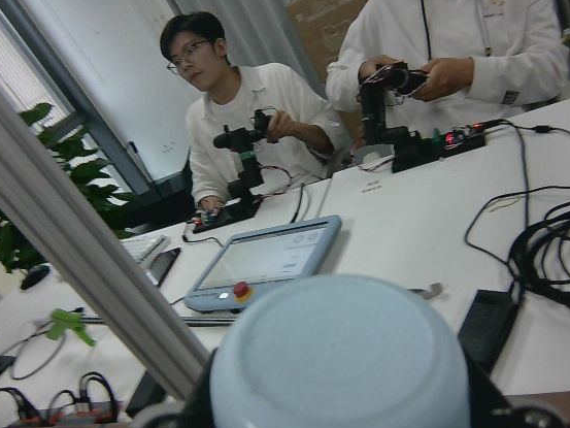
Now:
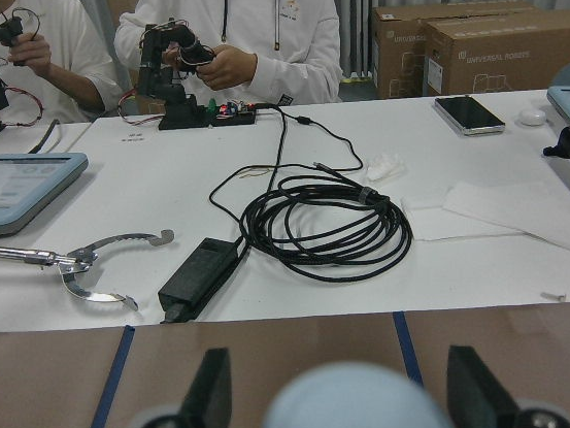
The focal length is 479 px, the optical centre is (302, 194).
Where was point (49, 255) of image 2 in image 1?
hidden
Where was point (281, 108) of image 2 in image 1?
[512, 121]
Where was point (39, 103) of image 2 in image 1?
[287, 173]
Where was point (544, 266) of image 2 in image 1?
out of view
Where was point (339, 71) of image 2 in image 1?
[564, 49]
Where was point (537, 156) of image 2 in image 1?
out of view
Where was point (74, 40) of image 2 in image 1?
[296, 103]
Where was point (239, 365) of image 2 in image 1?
out of view
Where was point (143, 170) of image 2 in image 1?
[391, 219]
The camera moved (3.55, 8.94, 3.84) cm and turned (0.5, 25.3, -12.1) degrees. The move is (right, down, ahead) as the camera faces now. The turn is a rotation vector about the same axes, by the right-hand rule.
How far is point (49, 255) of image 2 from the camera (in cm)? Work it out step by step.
Same point in image 1: hidden, so can't triangulate
Depth by eye ~ 61.0 cm
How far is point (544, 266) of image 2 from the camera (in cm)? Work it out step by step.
Same point in image 1: out of view, so can't triangulate
Depth by eye ~ 57.3 cm
